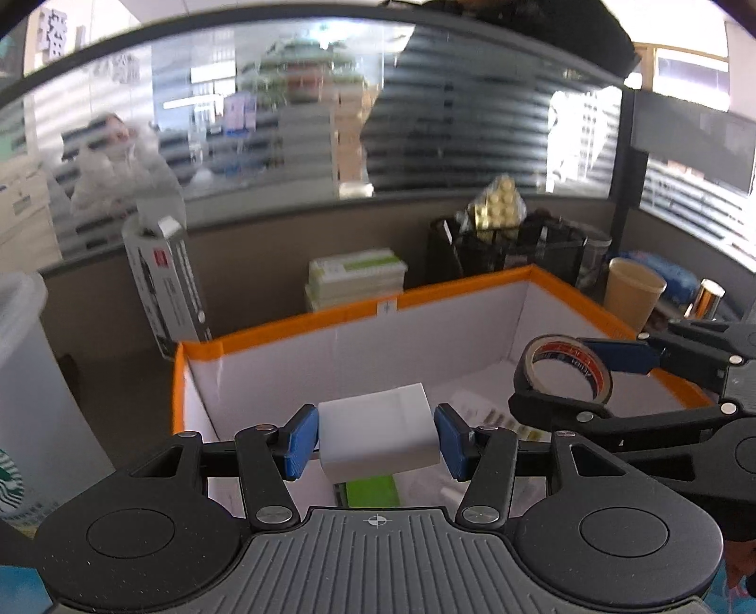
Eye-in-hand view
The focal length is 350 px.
1. What gripper opening do I need for the white block?
0.042 m
2. please estimate depth for the orange-rimmed white box
0.289 m
